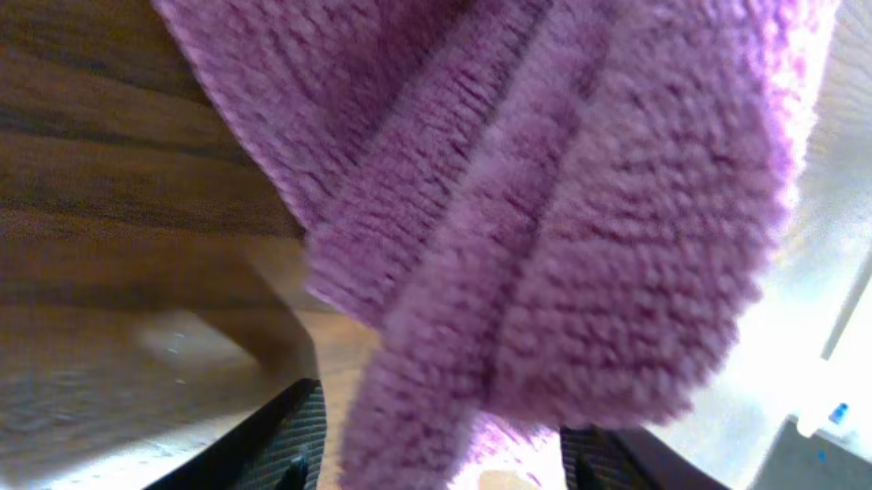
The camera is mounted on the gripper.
In the wrist view, how should the gripper be shifted to sit in line with the purple cloth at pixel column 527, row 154?
Right by 1.5 cm; up by 5.4 cm.
